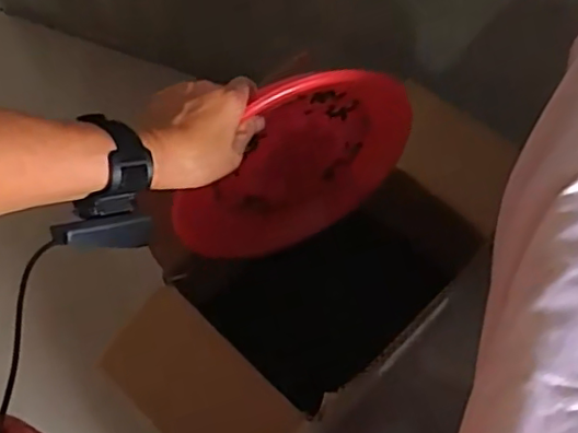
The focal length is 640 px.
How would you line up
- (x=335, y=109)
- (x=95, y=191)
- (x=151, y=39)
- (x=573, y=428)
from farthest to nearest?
1. (x=151, y=39)
2. (x=335, y=109)
3. (x=95, y=191)
4. (x=573, y=428)

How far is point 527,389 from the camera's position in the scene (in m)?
0.336

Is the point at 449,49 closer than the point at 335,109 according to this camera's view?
No

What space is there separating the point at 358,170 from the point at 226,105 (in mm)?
242

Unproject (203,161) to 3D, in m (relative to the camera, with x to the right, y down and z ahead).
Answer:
(-0.066, -0.042, 0.486)

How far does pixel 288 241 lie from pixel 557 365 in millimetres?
412

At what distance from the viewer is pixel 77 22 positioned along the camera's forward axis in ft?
3.475

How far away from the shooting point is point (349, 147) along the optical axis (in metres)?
0.679

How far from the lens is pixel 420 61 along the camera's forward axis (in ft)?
2.875

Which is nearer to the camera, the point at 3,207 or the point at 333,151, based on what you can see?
the point at 3,207

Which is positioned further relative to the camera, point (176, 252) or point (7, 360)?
point (7, 360)

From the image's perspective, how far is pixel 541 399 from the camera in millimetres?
333

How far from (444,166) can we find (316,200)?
200 millimetres

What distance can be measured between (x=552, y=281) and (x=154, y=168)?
27.4 cm

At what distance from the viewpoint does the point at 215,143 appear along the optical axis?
1.598 ft

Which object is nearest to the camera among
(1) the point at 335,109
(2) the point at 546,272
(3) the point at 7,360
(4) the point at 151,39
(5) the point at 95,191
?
(2) the point at 546,272

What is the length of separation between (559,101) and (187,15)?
620 mm

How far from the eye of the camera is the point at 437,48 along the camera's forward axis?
848 mm

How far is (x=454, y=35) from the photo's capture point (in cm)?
82.2

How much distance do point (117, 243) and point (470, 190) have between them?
0.495 m

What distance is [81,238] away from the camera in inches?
17.74

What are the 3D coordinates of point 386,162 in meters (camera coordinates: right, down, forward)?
(0.107, -0.059, 0.700)

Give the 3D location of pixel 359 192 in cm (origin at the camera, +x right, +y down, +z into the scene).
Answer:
(7.9, -2.7, 72.2)
